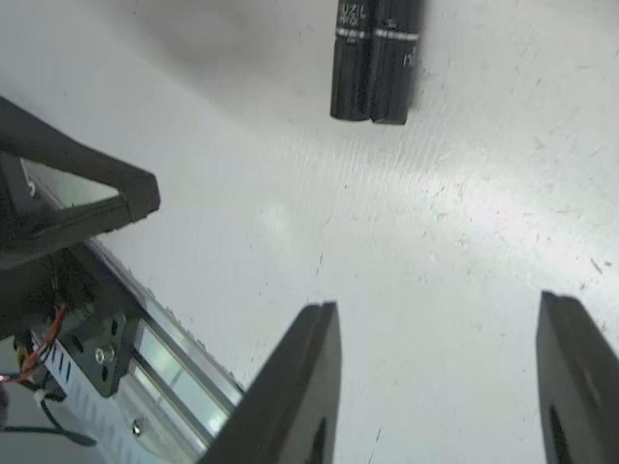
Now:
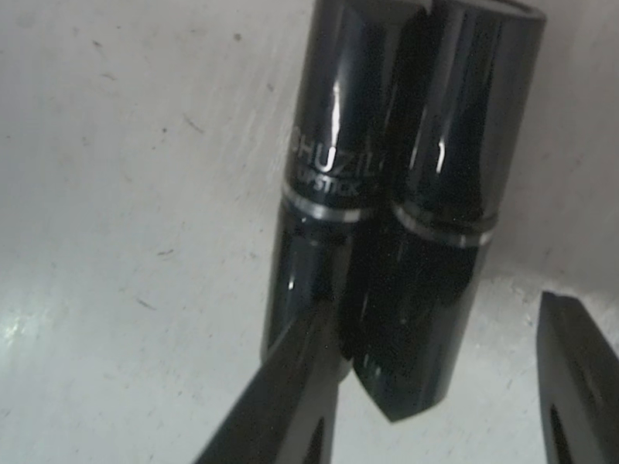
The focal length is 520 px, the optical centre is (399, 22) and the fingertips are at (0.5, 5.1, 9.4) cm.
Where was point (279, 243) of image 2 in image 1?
[335, 51]
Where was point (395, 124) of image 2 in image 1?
out of view
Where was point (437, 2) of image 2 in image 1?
out of view
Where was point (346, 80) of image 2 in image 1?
out of view
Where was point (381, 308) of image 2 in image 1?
[374, 74]
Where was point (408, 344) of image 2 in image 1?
[387, 85]
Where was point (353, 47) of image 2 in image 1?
out of view
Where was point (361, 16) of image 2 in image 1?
out of view
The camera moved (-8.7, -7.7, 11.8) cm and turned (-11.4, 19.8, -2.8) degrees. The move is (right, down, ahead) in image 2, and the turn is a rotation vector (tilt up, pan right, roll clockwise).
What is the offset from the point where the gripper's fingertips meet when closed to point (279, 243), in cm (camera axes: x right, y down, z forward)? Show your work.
Same point in image 1: (335, 51)
Lens distortion: small
Without the rotation = (335, 51) rotated by (11.4, -19.8, 2.8) degrees = (135, -65)
Parallax in y = -65 − 243 = -308 px
Pixels from centre = -65 − 22 = -87 px
Depth = (focal length × move down − pixels from centre × move ahead) ÷ parallax = (520 × (-7.7) − (-87) × 11.8) ÷ (-308) = (-4004 − (-1026.6)) ÷ (-308) = -2977.4 ÷ (-308) = 9.7 cm
Right of the camera ≈ -2.2 cm
Down from the camera ≈ 3.8 cm
Offset = (right, down, depth) − fingertips = (-2.2, 3.8, 9.7) − (0.5, 5.1, 9.4) = (-2.7, -1.3, 0.3) cm
Between the fingers? maybe
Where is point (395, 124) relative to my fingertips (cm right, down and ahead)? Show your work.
Same point in image 1: out of view, so can't triangulate
Depth ≈ 9.5 cm
Right of the camera ≈ -0.1 cm
Down from the camera ≈ 1.7 cm
Offset = (right, down, depth) − fingertips = (-0.1, 1.7, 9.5) − (0.5, 5.1, 9.4) = (-0.6, -3.4, 0.1) cm
Between the fingers? no
